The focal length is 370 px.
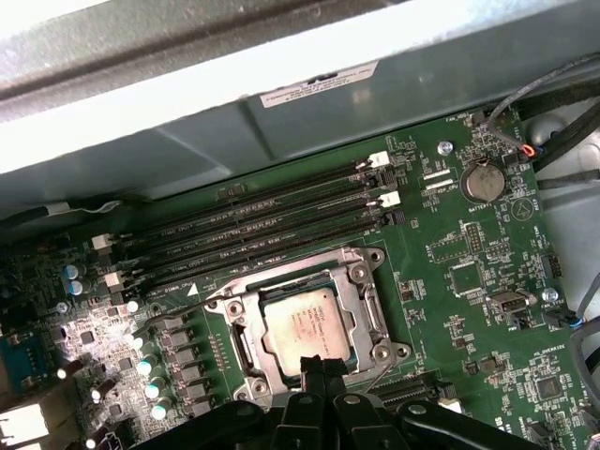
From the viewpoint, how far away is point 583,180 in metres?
0.216

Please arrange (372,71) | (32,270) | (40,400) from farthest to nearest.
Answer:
(32,270) → (40,400) → (372,71)

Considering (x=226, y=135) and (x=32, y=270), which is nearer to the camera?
(x=226, y=135)

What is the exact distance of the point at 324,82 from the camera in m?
0.096

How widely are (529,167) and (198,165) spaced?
0.175 metres

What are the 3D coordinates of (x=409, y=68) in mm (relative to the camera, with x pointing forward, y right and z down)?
(105, 31, -46)

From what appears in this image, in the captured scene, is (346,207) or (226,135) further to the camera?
(346,207)

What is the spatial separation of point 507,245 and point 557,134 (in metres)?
0.071

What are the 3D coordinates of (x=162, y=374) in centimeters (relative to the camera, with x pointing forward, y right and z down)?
(21.0, -7.8, 8.2)

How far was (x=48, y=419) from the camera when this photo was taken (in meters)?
0.185

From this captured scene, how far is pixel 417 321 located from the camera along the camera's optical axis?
207mm

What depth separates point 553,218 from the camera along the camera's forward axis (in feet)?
0.712

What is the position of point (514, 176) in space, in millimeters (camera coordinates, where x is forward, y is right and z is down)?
(202, 118, -29)

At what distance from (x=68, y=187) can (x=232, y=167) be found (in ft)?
0.230

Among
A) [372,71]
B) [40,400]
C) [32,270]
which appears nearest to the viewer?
[372,71]

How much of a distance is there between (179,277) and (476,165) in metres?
0.173

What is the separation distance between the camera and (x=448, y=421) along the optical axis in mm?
98

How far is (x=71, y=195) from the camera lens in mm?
152

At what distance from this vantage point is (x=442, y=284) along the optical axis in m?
0.205

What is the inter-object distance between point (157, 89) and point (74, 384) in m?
0.218

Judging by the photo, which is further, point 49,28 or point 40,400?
point 40,400

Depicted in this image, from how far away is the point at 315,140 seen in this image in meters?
0.174

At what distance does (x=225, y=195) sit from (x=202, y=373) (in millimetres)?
100
